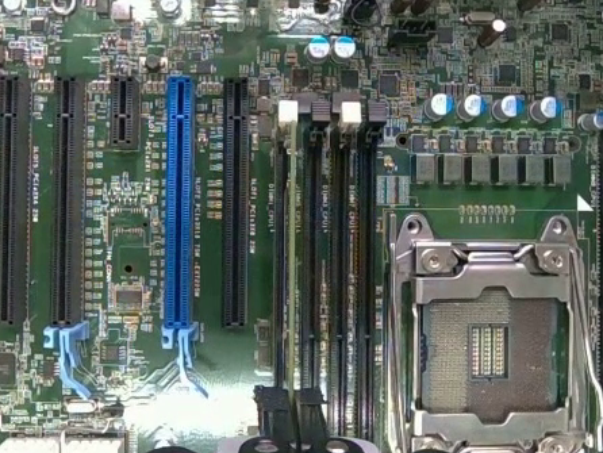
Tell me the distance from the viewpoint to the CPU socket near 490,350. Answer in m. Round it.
0.21 m
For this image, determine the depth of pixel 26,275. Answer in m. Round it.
0.19 m
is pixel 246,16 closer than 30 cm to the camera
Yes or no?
yes
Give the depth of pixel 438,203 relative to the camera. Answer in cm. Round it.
21 cm
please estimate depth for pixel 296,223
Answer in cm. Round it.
20 cm
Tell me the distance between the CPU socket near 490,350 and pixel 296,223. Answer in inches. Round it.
3 in
